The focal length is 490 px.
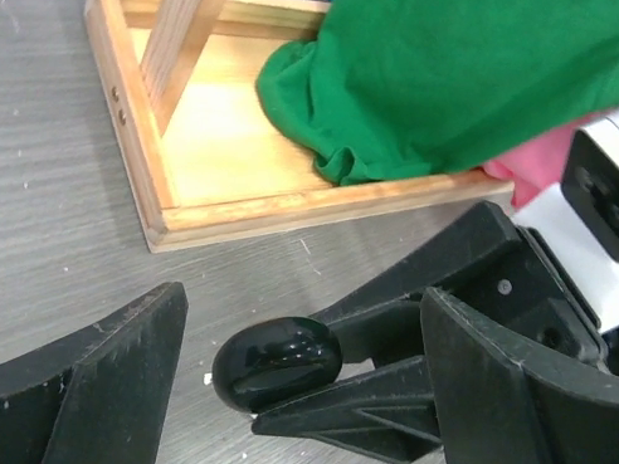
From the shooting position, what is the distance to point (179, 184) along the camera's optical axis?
417 millimetres

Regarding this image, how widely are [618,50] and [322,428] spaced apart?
1.094ft

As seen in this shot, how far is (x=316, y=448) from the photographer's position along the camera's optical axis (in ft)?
1.283

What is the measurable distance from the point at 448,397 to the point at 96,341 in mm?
82

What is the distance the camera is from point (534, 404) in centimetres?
7.6

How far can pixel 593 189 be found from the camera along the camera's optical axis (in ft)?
0.581

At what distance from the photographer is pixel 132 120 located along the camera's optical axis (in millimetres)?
368

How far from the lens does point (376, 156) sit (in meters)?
0.524

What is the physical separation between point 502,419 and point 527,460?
0.033 feet

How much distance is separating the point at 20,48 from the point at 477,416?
44.3 centimetres

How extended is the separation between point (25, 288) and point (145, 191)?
106 mm

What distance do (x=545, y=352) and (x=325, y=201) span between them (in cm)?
34.0

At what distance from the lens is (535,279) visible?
0.617 ft

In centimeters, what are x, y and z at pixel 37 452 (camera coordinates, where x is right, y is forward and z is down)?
(-3.8, 6.8, 3.1)

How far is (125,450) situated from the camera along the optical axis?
101 mm

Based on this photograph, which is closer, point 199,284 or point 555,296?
point 555,296

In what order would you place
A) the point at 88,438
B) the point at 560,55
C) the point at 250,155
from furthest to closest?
the point at 250,155 > the point at 560,55 > the point at 88,438

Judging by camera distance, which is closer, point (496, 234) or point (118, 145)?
point (496, 234)

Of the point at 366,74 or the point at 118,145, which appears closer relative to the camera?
the point at 118,145

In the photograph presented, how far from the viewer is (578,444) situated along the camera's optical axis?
0.064m

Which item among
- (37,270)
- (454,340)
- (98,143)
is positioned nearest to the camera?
(454,340)

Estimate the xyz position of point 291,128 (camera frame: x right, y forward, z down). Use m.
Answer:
(-0.018, 0.488, -0.101)

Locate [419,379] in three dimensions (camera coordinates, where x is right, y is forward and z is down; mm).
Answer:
(40, 180, 54)
